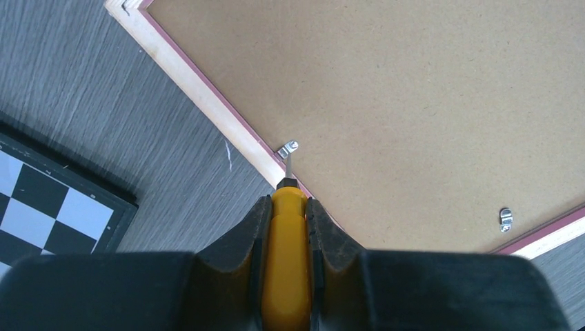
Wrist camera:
The distance between the lens and pixel (439,97) is 0.202 m.
Going straight from pixel (439,97) to pixel (448,178) covers 0.063 m.
A straight line from pixel (325,148) to pixel (528,165) would be 0.151 m long.
Along the camera's viewing axis, pixel (205,110) is 0.207 m out.
Between pixel (519,184) and pixel (571,224), the distance is 0.053 m.
Looking through the camera, pixel (448,178) is about 0.225 m away.
The distance between the lens and pixel (325,148) is 0.220 m.
